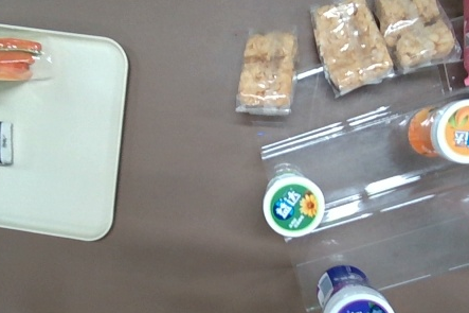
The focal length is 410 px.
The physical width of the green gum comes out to 5.5 centimeters.
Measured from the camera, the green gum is 36.4 centimeters away.
